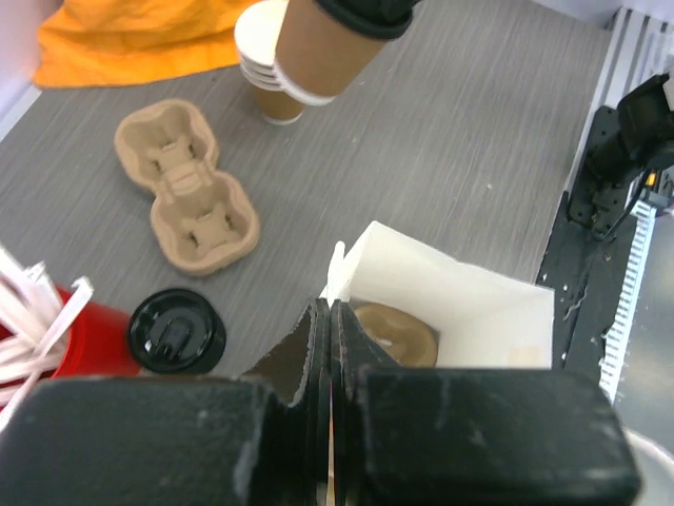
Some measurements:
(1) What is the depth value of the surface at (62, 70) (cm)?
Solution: approximately 54.7 cm
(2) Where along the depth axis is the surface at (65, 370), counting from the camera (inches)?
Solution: approximately 12.7 in
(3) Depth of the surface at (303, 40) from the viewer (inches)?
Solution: approximately 11.4 in
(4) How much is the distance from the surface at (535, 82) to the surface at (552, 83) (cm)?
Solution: approximately 2.6 cm
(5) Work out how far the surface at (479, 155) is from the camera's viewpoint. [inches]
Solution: approximately 22.6 in
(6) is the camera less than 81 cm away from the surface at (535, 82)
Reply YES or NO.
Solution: YES
